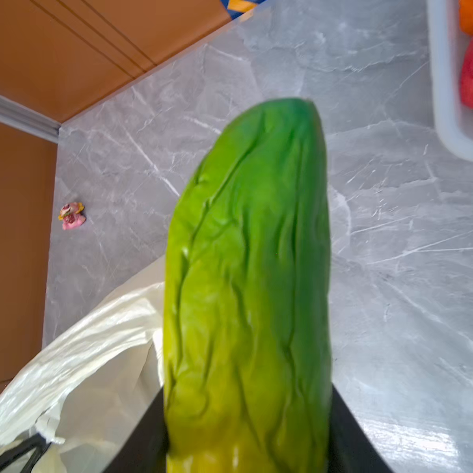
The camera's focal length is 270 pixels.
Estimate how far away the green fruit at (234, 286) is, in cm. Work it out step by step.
True size ≈ 4.2 cm
Endpoints: (166, 287), (328, 285)
Apparent size = √((328 − 166)² + (287 − 285)²) = 162 px
Depth = focal length × true size ÷ apparent size = 270 × 4.2 ÷ 162 = 7.0 cm
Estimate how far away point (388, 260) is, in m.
0.311
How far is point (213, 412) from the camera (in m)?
0.061
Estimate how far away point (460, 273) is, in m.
0.277
